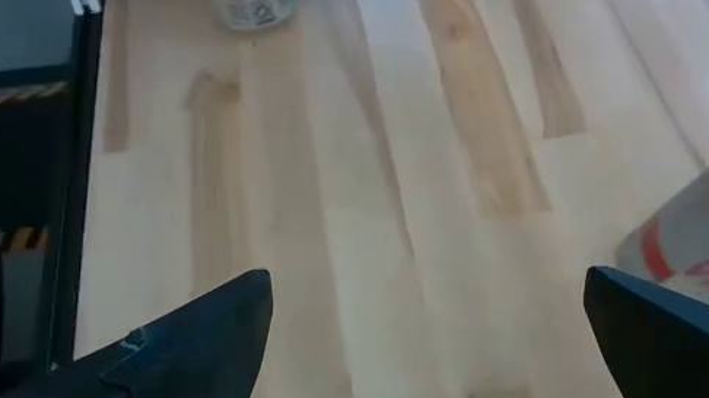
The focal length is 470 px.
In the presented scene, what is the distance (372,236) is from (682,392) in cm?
20.6

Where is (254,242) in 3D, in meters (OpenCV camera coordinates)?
(-0.057, 0.025, 0.278)

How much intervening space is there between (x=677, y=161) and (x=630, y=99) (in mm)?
51

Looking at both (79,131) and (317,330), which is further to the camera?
(79,131)

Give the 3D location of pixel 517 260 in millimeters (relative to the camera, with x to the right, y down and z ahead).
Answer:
(92, 35, 260)

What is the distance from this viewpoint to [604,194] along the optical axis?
0.898ft

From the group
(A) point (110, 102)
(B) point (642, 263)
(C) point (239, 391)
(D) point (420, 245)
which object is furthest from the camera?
(A) point (110, 102)

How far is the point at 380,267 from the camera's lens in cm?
26.5

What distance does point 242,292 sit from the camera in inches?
3.66

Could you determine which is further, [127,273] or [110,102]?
[110,102]

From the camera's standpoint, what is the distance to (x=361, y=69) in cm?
33.0

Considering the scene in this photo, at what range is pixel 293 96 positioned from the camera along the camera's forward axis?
323mm

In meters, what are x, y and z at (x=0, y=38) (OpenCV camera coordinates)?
(-1.059, -0.482, 1.522)

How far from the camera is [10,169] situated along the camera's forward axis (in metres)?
1.308

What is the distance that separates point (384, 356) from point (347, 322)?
1.03 inches

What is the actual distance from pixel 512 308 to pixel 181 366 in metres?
0.213

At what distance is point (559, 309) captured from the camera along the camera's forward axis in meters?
0.246

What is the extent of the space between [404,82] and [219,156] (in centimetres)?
13.1

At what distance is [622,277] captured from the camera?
0.092m

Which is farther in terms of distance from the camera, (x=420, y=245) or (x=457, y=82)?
(x=457, y=82)

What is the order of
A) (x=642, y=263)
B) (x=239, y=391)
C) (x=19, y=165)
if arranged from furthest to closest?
(x=19, y=165) → (x=642, y=263) → (x=239, y=391)

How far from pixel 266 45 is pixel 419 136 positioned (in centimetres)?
13.1

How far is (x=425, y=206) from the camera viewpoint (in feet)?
0.917
